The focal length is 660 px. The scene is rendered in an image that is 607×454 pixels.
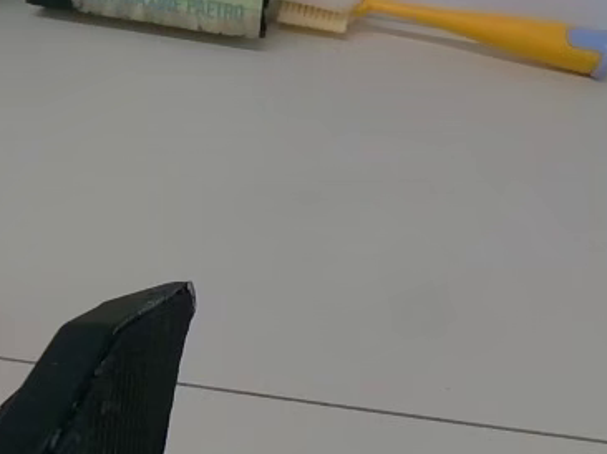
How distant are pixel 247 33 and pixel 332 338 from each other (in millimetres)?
288

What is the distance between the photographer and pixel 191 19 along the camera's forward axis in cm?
47.9

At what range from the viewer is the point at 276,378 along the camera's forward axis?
249 mm

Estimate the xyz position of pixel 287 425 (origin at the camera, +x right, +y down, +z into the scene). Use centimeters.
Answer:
(-0.5, 7.1, 23.4)

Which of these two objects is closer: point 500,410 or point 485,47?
point 500,410

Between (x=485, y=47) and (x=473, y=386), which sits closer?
(x=473, y=386)

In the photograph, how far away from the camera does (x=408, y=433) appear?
0.236 metres

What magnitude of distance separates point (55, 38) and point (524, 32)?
0.354m

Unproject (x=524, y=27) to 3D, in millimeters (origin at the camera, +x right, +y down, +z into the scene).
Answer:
(180, -162, 521)

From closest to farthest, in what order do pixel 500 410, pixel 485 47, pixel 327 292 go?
pixel 500 410 < pixel 327 292 < pixel 485 47

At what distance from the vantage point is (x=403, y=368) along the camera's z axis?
25.8 cm

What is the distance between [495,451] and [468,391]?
0.027 meters

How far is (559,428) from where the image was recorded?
0.240 meters

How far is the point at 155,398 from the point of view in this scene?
0.283 feet

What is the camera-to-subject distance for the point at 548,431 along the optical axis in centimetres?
23.8

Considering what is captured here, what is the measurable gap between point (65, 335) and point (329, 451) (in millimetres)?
167

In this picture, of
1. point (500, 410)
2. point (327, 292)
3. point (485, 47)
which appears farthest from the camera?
point (485, 47)

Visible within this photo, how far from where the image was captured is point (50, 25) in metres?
0.481

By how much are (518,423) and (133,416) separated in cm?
19.9

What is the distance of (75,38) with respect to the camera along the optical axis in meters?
0.469

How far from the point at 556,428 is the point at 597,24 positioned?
1.359 ft

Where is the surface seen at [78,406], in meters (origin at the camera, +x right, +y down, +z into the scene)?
(-0.022, 0.018, 0.066)
